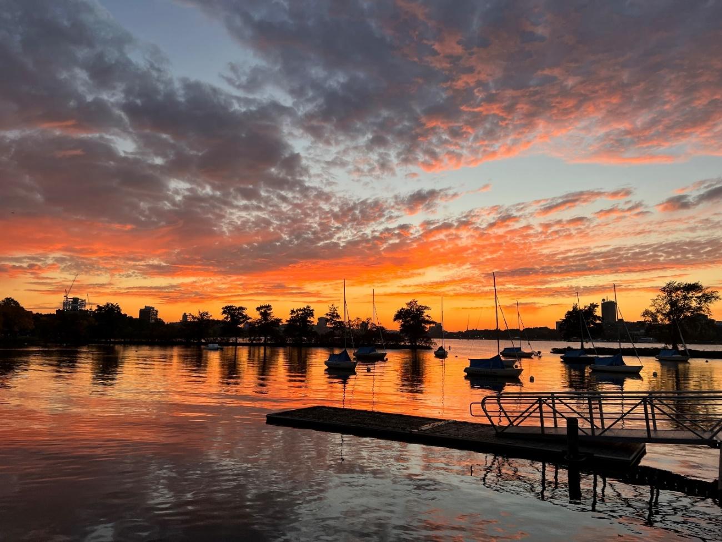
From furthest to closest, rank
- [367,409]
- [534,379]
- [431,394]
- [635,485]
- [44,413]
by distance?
[534,379] > [431,394] > [367,409] > [44,413] > [635,485]

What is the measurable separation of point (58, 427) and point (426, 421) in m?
20.9

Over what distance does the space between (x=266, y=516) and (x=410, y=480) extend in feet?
19.9

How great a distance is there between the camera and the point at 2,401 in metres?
38.0

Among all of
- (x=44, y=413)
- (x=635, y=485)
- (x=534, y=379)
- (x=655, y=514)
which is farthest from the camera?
(x=534, y=379)

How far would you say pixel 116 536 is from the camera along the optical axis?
12.6m

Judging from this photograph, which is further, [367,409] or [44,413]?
[367,409]

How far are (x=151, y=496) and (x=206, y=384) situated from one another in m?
42.5

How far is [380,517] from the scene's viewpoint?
14.4 m

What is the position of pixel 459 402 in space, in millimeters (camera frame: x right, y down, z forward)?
(9003, 12071, 44791)

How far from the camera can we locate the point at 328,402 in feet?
144

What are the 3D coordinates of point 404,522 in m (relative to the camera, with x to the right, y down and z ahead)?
(1.23, 7.21, 14.06)

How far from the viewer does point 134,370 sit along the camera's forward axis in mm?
74942

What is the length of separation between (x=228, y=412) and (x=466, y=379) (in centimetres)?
4953

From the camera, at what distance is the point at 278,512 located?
48.0 ft

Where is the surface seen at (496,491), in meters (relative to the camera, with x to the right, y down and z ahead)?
(4.72, 7.72, 17.13)

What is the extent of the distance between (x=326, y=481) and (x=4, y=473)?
12.0m

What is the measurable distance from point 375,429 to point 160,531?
14.5m

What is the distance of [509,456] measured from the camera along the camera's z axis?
22079mm

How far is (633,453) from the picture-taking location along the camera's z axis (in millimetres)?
20639

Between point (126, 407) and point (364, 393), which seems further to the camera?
point (364, 393)

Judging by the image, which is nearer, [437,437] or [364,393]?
[437,437]

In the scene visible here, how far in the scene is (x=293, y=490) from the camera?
16.8m
